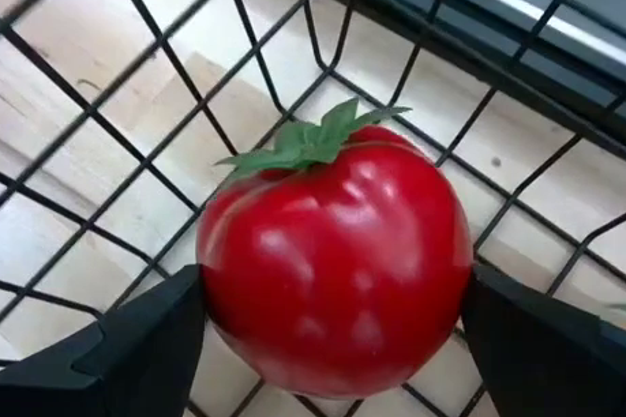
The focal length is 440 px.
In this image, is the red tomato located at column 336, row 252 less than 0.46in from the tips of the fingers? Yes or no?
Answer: No.
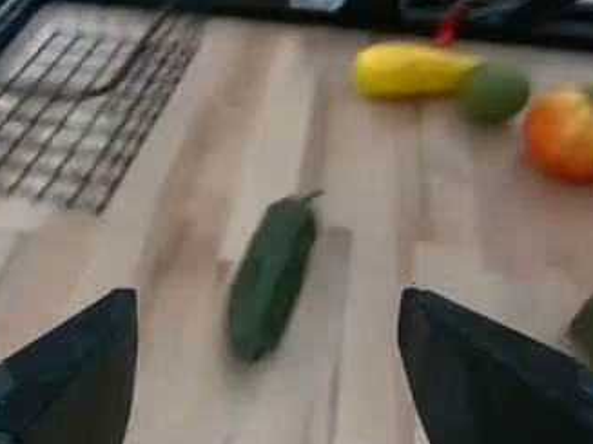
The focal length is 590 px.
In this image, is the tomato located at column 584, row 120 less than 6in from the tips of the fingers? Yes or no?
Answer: No.
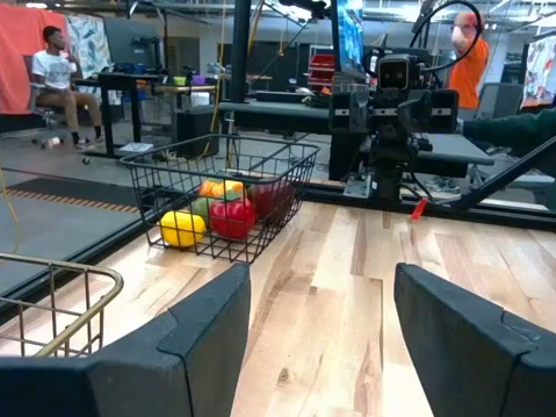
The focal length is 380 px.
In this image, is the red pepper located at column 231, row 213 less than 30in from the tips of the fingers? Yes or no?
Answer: Yes.
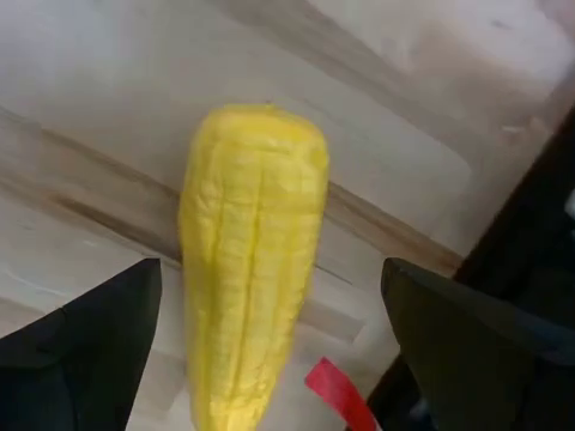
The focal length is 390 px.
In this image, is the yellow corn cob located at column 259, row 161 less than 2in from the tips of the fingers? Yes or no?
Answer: Yes.
